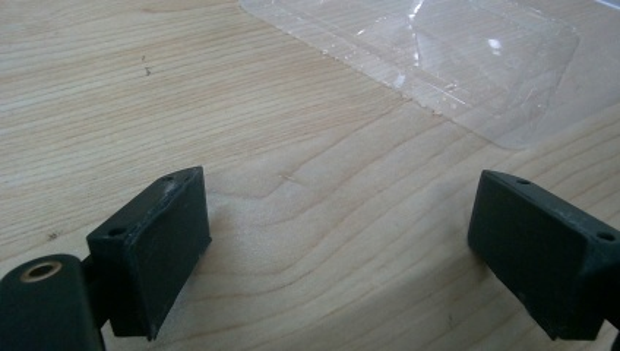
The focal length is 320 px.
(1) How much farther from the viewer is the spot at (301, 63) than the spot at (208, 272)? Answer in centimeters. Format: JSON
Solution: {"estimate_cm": 3.8}
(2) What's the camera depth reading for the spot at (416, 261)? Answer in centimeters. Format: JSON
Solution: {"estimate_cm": 9.7}
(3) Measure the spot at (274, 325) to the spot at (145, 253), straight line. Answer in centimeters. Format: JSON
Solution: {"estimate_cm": 4.4}
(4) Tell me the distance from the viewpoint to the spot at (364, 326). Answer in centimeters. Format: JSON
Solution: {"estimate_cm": 8.9}
